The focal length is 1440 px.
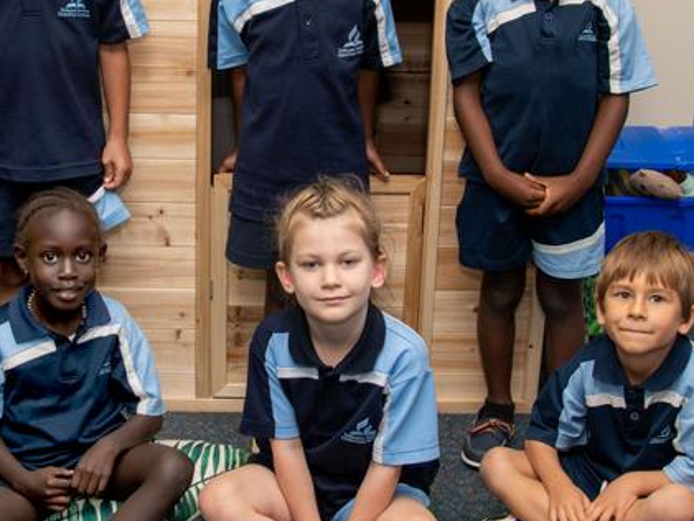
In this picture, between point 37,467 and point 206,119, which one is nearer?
point 37,467

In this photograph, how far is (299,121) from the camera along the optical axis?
3.10 metres

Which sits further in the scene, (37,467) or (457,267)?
(457,267)

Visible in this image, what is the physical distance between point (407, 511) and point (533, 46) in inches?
41.0

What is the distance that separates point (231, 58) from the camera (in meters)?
3.14

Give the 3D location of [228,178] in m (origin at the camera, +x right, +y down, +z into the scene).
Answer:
(-0.27, -0.19, 3.31)

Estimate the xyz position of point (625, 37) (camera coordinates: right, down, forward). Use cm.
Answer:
(59, -48, 316)

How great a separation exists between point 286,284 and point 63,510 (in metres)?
0.63

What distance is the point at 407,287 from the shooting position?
11.4ft

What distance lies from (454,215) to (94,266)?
3.30 ft

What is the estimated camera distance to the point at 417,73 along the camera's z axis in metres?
3.75

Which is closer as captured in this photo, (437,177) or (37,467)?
(37,467)

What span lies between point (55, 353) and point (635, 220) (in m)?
2.08

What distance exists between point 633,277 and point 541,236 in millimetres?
580

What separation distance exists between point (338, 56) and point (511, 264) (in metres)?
0.64

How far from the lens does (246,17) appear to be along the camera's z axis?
10.1 ft

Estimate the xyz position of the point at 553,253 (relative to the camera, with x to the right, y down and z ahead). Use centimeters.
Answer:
(45, -2, 329)

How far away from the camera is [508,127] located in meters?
3.19

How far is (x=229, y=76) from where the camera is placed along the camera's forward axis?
10.8 feet

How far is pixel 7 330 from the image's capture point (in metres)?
2.74

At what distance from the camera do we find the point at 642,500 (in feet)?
9.00
